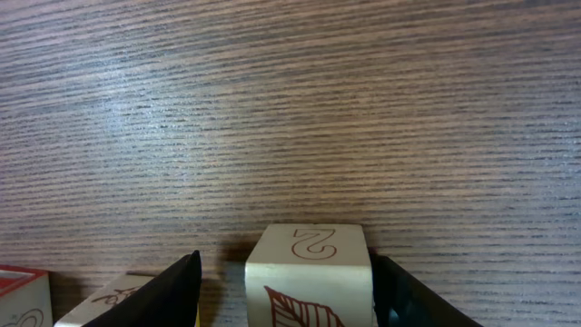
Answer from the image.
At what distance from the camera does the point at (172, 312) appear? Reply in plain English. The distance between the lens and the point at (172, 312) is 7.4 cm.
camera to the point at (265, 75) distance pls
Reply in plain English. Measured from the camera, the point at (265, 75) is 9.5 cm away.
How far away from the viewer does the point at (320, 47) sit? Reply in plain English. Along the camera's viewing axis, the point at (320, 47) is 9.1 cm out.
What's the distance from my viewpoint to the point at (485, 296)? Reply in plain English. Along the camera's viewing axis, the point at (485, 296) is 9.4 cm out.
